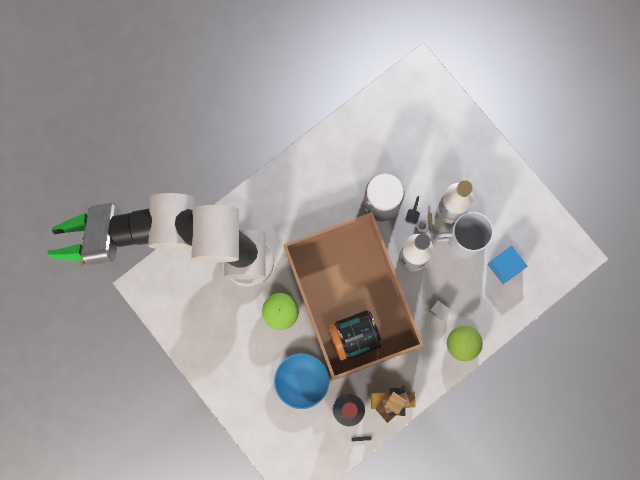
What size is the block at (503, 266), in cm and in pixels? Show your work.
Real size ≈ 6.1 cm
Edges: (495, 273), (518, 256)
Size in the image = √((518 - 495)² + (273 - 256)²) = 29 px
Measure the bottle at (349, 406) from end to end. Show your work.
Real size ≈ 6.0 cm
Edges: (349, 394), (349, 425)
Size in the image = 425 - 394 = 31 px
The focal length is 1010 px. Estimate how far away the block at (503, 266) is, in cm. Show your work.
Distance = focal length × real size / size in the image = 1010 × 6.1 / 29 = 212.4 cm
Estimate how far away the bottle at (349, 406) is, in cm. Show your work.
Distance = focal length × real size / size in the image = 1010 × 6.0 / 31 = 195.5 cm
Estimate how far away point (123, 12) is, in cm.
320.0
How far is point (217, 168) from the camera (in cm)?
311.8
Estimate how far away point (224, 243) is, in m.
1.789
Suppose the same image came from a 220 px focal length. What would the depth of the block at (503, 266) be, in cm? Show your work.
Distance = focal length × real size / size in the image = 220 × 6.1 / 29 = 46.3 cm
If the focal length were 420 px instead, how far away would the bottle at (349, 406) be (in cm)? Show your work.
Distance = focal length × real size / size in the image = 420 × 6.0 / 31 = 81.3 cm
